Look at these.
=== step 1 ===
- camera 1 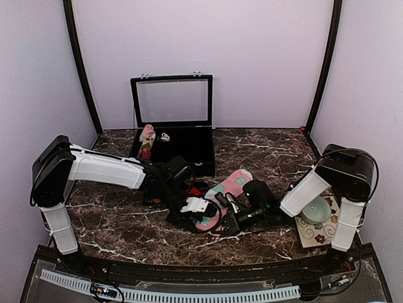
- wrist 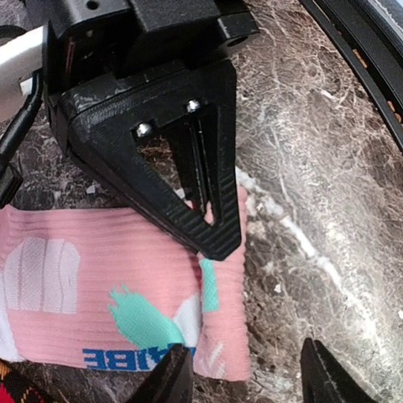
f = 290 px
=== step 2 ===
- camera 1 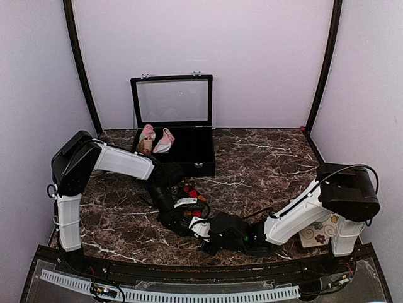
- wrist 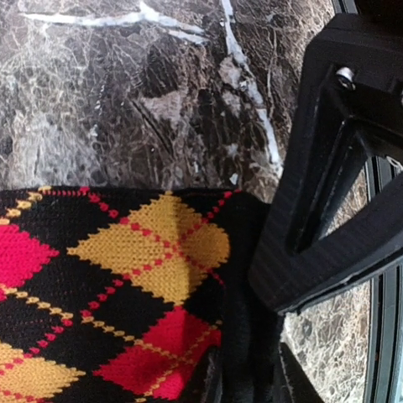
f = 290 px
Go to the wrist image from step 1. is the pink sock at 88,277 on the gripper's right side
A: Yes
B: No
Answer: B: No
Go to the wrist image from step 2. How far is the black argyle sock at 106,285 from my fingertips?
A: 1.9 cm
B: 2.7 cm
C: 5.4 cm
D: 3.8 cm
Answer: C: 5.4 cm
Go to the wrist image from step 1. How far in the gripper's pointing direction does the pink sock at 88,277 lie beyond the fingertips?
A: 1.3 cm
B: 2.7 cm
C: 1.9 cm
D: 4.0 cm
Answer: D: 4.0 cm
